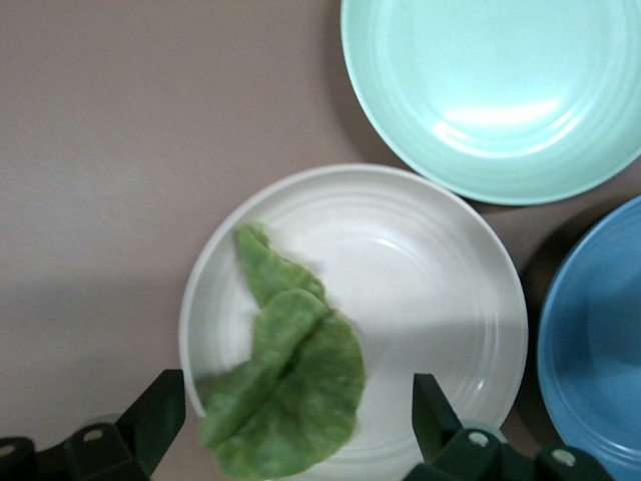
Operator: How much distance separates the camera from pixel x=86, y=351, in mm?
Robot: 246 mm
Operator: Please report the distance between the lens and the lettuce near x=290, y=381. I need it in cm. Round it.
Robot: 23 cm
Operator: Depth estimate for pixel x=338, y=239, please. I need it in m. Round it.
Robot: 0.24 m
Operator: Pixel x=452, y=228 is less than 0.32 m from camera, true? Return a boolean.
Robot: true
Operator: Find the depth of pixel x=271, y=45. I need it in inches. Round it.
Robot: 9 in
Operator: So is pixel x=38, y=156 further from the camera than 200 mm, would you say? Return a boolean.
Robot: true
